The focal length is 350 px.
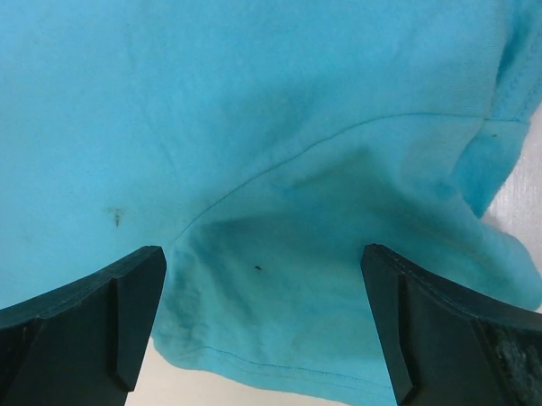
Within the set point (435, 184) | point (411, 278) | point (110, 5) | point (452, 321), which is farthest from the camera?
point (110, 5)

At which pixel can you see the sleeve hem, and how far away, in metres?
(284, 378), 0.193 metres

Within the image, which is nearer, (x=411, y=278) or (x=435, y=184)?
(x=411, y=278)

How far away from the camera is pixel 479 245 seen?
133 mm

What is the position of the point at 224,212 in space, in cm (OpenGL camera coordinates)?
(-2.2, -0.5, -17.1)

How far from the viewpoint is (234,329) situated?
0.19 meters

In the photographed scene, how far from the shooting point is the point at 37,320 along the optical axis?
0.07 metres

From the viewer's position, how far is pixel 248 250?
0.572 feet

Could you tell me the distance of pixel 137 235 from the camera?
188mm

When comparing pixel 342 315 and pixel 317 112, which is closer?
pixel 317 112

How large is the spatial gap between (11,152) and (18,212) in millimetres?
35

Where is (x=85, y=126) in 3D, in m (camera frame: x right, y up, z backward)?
(-0.092, 0.038, -0.177)

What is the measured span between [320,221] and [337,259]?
0.02 meters

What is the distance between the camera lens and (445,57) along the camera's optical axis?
13.0 cm

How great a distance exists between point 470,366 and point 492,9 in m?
0.12

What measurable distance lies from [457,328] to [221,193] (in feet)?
0.39

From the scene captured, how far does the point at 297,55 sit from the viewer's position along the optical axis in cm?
14.3

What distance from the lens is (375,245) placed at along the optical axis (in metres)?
0.14
